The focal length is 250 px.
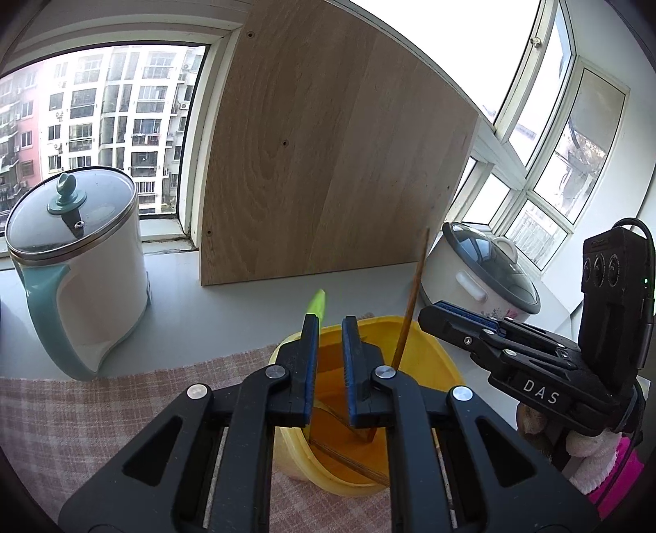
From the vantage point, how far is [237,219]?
0.303m

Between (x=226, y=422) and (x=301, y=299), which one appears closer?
(x=226, y=422)

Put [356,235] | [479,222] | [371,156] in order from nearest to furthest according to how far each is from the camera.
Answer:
[371,156]
[356,235]
[479,222]

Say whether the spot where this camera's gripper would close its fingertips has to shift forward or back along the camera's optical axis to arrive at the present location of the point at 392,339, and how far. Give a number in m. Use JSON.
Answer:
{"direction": "forward", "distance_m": 0.082}

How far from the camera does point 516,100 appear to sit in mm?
584

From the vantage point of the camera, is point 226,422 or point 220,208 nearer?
point 226,422

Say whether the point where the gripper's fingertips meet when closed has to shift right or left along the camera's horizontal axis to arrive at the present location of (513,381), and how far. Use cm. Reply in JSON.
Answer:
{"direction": "right", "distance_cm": 8.4}

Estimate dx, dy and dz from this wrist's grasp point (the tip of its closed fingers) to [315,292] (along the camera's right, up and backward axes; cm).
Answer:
(-2.2, -2.0, -27.3)

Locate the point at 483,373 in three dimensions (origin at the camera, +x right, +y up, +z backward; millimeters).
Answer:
(296, -220, -381)

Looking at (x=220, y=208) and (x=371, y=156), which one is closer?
(x=220, y=208)

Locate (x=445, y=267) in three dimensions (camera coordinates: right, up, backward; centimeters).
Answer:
(20.7, -1.6, -41.6)

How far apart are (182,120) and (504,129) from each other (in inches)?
37.94

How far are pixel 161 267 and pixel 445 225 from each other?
50.9 cm

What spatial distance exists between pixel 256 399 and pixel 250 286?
0.313 metres

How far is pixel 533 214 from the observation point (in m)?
1.186

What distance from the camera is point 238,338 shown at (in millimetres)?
286

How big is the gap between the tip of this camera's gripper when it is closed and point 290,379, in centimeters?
5.6

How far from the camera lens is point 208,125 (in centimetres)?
26.1

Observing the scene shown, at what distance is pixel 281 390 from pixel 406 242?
1.689ft

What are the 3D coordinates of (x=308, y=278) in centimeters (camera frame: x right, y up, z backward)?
(-3.4, -3.2, -42.6)

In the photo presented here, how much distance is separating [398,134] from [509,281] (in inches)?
12.86

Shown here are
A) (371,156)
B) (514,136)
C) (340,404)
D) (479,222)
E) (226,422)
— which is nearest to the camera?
(226,422)

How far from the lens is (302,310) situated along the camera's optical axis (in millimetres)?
363

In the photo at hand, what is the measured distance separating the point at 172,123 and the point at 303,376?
0.381m

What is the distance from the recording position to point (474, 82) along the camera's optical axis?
51.6 cm

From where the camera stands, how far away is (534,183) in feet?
3.654

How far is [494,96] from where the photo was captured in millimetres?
592
